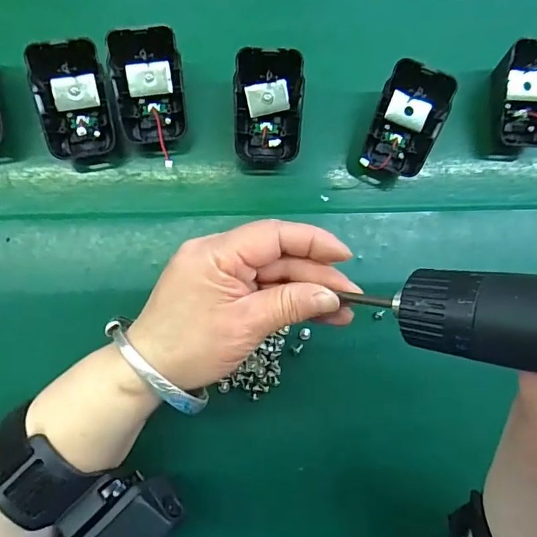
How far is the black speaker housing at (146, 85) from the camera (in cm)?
30.6
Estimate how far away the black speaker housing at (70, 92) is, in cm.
30.5
